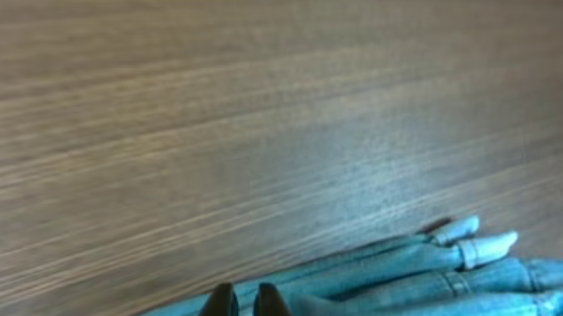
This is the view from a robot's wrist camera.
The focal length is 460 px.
the surface at (533, 26) camera range (mm)	346
camera depth of the surface at (121, 34) (mm)	200
dist the surface at (223, 20) to the surface at (121, 34) (mm)	51
the surface at (115, 98) distance from lens (mm)	194
est. distance the surface at (136, 26) to the surface at (533, 26) (mm)	291
camera-to-surface at (223, 20) distance (mm)	225
